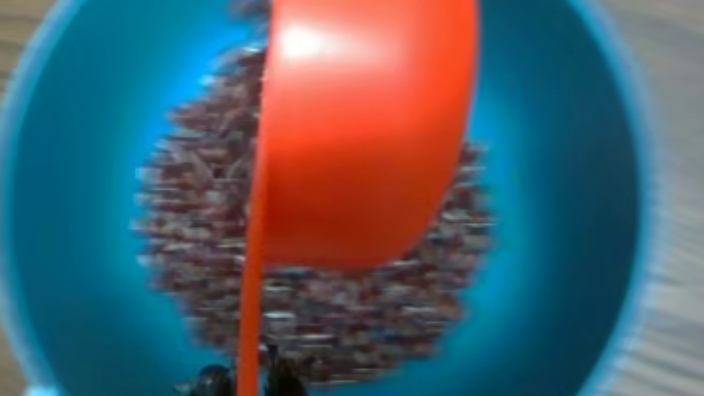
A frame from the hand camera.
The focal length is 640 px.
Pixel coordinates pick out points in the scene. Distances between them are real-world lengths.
**Could you work out the distance between pixel 644,267 and pixel 199,285? Spell it out.**
Thirteen centimetres.

**Can you tell how far pixel 199,285 is from the camera? Spell it out.**
Twenty-one centimetres.

**Give me the range from the camera to pixel 644,267. Spell it out.**
Fifteen centimetres.

**Compute the depth of pixel 467,204 in camera coordinates. Spell it out.**
Twenty-two centimetres.

**does pixel 100,361 sit further than 34 centimetres away from the lens**
No.

**Measure pixel 450,230 to pixel 401,328, straight line. Spell it out.**
Four centimetres.

**How much is the distance from pixel 100,361 to pixel 550,249? Spell it out.**
Thirteen centimetres.

**From this vantage point, how far off is pixel 450,230? Spell it out.**
Twenty-one centimetres.

